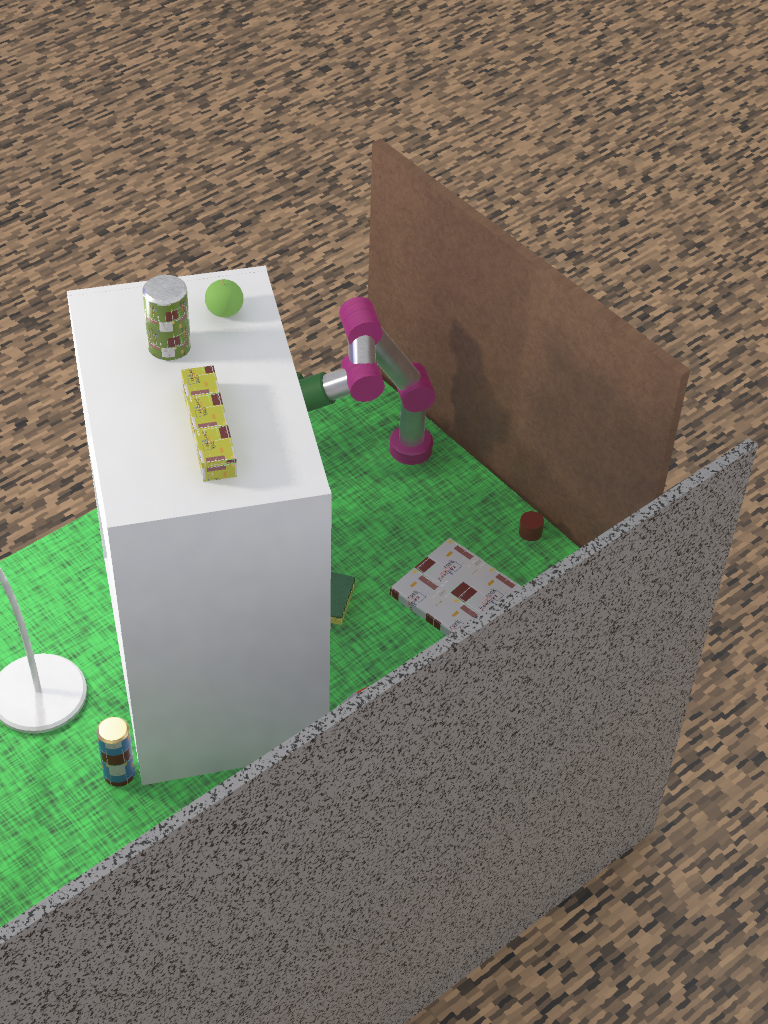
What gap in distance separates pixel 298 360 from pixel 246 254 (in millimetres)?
451

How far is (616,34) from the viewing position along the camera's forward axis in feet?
18.358

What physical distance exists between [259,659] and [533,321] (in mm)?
818

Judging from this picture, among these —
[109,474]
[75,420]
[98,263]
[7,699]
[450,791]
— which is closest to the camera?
[109,474]

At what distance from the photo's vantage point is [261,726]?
112.98 inches

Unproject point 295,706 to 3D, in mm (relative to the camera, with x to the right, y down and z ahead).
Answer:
(-145, 318, 2850)

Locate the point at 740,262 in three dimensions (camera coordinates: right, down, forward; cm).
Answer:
(99.3, -69.5, 484.9)

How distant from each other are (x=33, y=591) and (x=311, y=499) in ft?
2.949

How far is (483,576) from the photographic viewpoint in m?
3.216

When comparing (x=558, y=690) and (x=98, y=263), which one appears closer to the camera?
(x=558, y=690)

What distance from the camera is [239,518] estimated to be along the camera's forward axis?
2.480 m

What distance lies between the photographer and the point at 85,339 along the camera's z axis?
2688 mm

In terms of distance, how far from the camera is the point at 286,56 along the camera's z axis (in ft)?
17.908

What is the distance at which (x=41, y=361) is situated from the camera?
450.1 cm

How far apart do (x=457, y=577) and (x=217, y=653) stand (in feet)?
2.148

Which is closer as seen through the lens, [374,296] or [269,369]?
[269,369]

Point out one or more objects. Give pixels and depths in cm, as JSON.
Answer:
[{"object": "can", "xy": [167, 317], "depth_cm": 259.1}]

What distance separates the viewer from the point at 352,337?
123.62 inches
